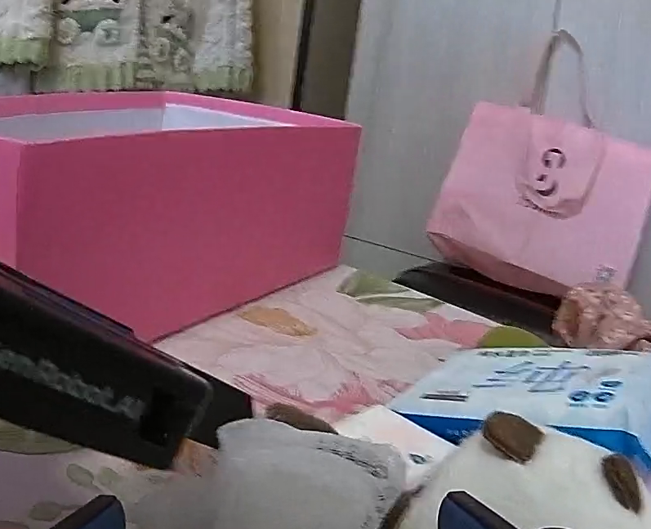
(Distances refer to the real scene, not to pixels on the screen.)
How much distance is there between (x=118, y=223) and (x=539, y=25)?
2.856 feet

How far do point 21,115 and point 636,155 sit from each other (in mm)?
793

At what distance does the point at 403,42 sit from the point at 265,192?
76.7 centimetres

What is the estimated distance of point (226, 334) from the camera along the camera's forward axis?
33.7 cm

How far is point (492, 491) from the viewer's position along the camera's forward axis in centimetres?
14.9

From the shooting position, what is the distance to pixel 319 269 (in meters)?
0.457

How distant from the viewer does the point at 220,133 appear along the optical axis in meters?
0.313

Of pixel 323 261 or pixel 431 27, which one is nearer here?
pixel 323 261

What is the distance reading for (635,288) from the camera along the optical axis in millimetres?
926

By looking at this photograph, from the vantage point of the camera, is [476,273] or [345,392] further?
[476,273]

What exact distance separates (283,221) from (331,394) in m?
0.137

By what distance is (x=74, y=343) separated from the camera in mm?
92

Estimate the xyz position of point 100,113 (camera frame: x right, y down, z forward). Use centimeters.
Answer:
(-18.2, -13.0, 47.4)

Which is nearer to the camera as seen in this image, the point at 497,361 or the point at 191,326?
the point at 497,361

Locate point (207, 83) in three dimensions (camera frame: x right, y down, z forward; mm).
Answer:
(-224, -359, 1155)

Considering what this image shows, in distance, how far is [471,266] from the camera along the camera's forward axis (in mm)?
930

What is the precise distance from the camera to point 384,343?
360 millimetres

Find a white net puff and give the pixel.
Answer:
(304, 524)
